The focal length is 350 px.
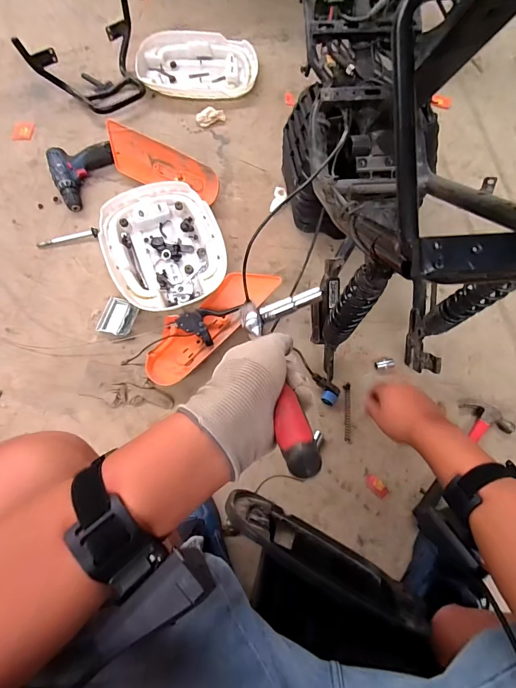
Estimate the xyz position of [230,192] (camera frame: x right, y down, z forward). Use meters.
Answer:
(-0.075, -0.421, 0.975)

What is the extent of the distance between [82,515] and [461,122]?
4.510 ft

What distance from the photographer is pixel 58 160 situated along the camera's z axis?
93.1 cm

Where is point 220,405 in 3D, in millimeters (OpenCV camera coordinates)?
(-26, 43, 245)

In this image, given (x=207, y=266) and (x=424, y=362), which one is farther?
(x=207, y=266)

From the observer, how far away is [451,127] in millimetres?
1068

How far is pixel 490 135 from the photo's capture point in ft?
3.643

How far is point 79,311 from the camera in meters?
0.825

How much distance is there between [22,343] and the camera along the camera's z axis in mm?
781

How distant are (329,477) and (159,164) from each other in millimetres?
918

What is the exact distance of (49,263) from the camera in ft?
2.866

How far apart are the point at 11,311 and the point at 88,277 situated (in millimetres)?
185

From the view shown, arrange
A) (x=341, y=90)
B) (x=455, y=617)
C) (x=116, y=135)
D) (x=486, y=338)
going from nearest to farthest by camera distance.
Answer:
1. (x=455, y=617)
2. (x=341, y=90)
3. (x=486, y=338)
4. (x=116, y=135)

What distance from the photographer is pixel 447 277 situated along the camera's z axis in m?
0.318

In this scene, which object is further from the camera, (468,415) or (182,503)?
(468,415)

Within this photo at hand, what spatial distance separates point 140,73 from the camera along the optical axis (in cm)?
111.1

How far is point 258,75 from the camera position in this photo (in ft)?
3.823

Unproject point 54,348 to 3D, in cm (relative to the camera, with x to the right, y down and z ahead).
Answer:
(-45.2, 0.9, 78.1)

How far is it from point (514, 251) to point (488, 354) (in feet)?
1.919

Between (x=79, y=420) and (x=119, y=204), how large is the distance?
1.862 feet

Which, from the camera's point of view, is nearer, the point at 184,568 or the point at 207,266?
the point at 184,568

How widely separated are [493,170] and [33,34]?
1633 mm

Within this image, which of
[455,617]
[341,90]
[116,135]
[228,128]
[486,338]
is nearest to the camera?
[455,617]
